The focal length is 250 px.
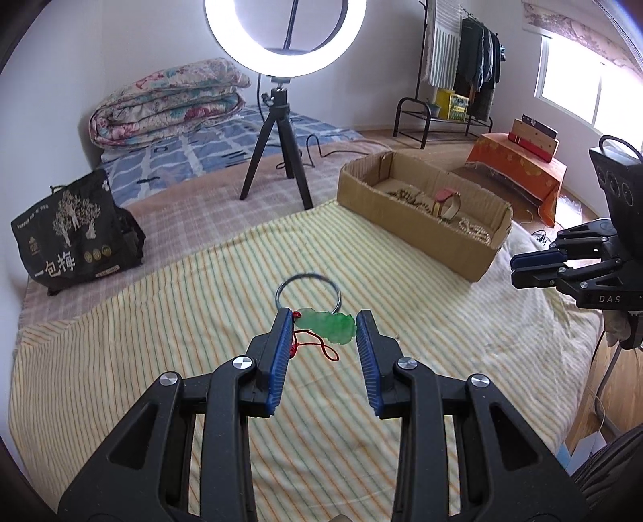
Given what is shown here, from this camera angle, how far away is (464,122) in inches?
75.64

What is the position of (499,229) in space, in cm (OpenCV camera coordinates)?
(30.1, -4.1, 34.2)

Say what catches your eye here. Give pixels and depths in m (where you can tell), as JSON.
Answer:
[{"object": "green jade pendant", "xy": [331, 325], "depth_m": 0.120}, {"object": "black tripod", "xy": [289, 148], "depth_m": 0.353}, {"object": "dark bangle", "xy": [308, 292]}, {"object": "black bag", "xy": [76, 237]}, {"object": "folded quilt", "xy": [168, 101], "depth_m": 0.733}]

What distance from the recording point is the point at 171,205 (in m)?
0.395

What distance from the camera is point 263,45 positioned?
23.7 cm

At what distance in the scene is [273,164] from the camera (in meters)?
0.527

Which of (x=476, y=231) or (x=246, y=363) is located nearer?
(x=246, y=363)

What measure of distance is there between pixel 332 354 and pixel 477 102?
2746 millimetres

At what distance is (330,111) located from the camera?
5.638 ft

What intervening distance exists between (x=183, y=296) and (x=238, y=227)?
0.137 metres

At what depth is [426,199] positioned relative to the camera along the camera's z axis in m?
0.428

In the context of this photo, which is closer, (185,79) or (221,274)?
(221,274)

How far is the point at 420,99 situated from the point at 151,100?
2183mm

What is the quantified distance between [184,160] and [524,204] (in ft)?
6.089

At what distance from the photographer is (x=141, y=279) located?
0.266 meters

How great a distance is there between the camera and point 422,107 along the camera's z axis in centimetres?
184.6

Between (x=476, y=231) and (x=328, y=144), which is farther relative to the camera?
(x=328, y=144)

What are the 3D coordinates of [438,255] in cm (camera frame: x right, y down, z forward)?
(15.4, 0.3, 30.5)
